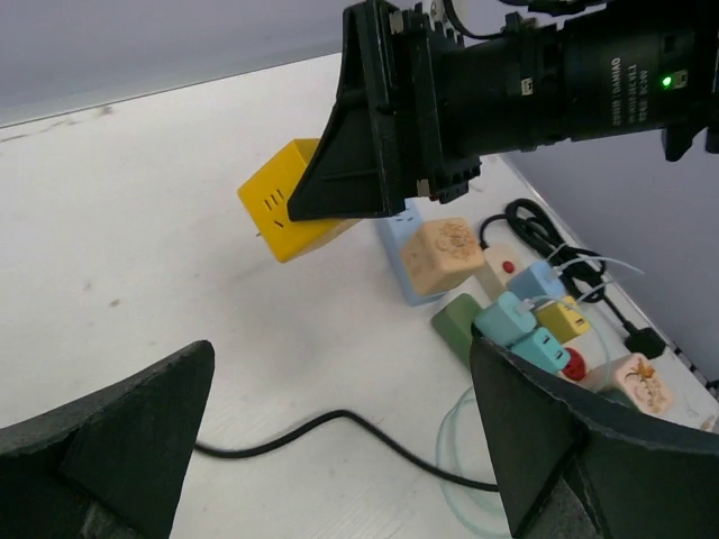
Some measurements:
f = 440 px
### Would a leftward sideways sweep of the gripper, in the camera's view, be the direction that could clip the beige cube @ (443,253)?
No

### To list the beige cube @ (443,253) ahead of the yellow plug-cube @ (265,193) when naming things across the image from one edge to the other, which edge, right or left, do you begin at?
Right

